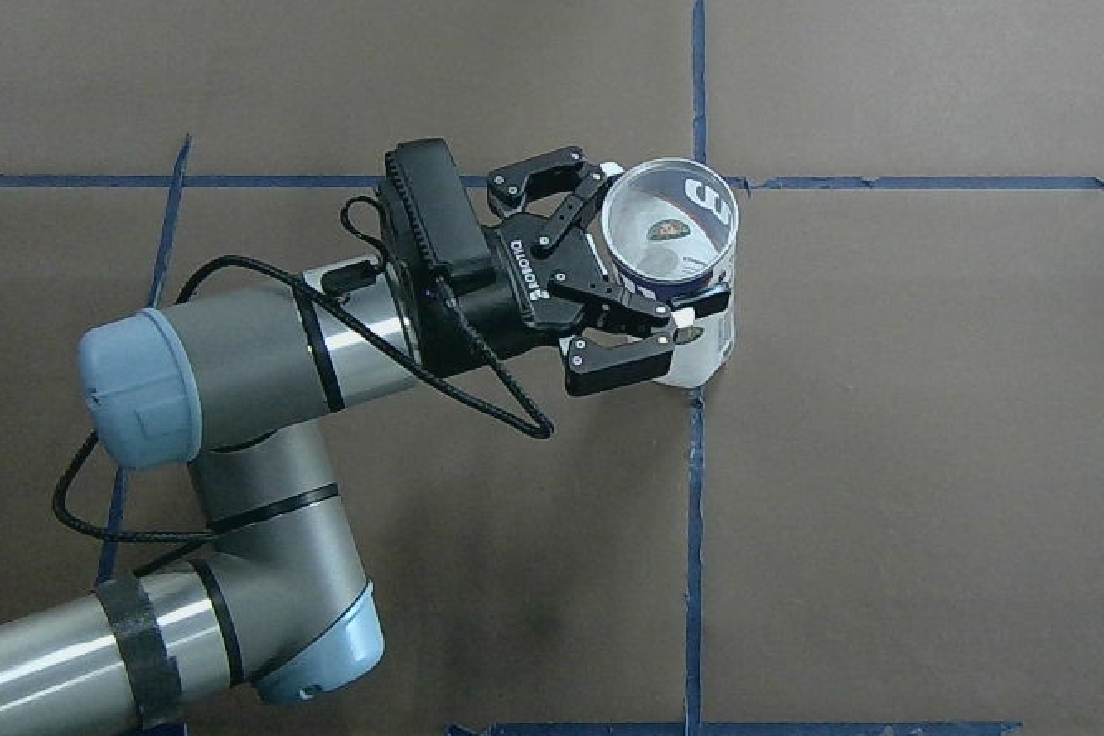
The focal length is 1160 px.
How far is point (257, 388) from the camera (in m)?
0.566
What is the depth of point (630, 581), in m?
0.789
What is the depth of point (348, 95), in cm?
92.8
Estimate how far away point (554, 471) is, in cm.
81.7
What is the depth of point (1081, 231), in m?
0.887
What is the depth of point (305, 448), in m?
0.670
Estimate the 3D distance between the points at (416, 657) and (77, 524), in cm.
25.8
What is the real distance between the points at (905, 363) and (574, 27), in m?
0.383
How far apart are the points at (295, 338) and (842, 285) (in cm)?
42.3
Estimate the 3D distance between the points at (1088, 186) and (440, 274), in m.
0.553
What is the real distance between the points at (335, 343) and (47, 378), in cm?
38.1
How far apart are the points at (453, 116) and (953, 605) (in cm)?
53.0
